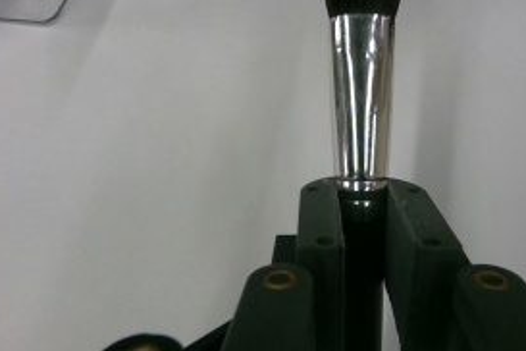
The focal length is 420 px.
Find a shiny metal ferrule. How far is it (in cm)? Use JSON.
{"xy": [361, 31], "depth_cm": 8.2}
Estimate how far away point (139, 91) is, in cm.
20.2
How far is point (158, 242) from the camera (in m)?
0.171
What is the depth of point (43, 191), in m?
0.186
